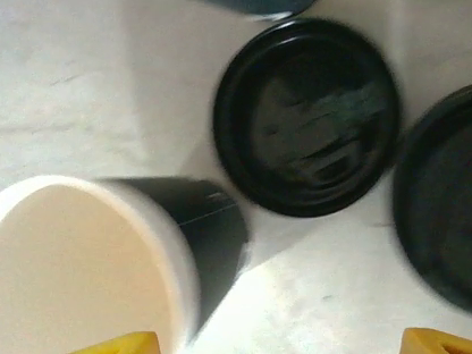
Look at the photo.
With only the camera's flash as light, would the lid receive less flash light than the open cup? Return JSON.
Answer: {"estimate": "yes"}
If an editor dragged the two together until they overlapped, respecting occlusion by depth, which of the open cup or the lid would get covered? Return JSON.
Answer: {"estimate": "the lid"}
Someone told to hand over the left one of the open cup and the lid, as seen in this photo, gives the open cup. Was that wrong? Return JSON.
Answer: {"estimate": "no"}
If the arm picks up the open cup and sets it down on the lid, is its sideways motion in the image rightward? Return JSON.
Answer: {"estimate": "yes"}
